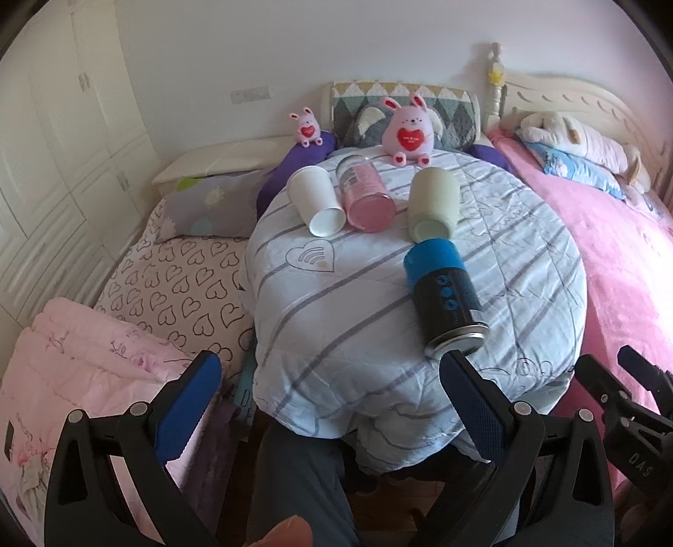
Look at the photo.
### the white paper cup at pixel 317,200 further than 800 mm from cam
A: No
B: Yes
A

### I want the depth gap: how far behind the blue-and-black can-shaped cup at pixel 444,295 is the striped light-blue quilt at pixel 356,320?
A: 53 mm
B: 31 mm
A

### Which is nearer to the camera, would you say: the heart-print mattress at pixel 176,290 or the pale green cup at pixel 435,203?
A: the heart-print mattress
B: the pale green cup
B

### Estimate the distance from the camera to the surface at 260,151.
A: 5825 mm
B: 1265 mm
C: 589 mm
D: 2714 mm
B

